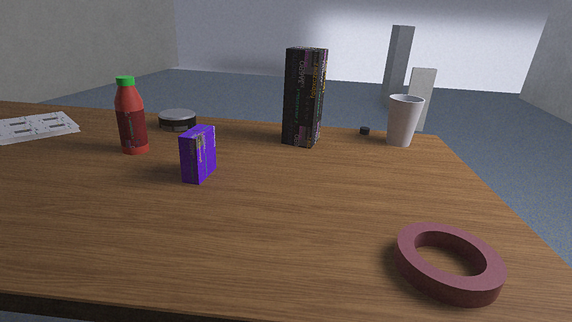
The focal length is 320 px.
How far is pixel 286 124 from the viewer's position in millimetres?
678

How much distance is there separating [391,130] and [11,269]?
67.6 centimetres

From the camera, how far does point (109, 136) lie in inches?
26.96

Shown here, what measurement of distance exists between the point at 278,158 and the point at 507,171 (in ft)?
6.945

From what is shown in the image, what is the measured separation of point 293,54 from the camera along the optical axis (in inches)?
24.27

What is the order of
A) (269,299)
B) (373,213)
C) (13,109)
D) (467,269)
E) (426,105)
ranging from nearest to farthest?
(269,299) → (467,269) → (373,213) → (13,109) → (426,105)

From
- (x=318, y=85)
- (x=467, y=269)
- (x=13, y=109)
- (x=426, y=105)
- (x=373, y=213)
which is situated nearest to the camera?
(x=467, y=269)

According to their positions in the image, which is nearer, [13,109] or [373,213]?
[373,213]

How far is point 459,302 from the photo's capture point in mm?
319

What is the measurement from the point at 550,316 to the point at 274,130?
0.591m

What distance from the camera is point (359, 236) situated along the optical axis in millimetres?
416

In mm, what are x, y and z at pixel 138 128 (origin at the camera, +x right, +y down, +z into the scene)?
(-275, -60, 592)

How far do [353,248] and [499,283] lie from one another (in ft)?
0.499

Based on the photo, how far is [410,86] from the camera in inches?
104.11

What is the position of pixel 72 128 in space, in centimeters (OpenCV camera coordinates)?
(-46.4, -7.1, 68.9)

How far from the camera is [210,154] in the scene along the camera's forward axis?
1.781ft

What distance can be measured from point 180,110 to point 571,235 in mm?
1822

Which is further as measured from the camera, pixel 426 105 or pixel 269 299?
pixel 426 105

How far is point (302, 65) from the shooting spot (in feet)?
2.029

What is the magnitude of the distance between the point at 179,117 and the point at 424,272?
1.928ft

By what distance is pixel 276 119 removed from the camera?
9.446ft

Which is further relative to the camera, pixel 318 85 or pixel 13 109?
pixel 13 109

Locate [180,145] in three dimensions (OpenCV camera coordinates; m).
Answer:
(-0.163, -0.023, 0.492)
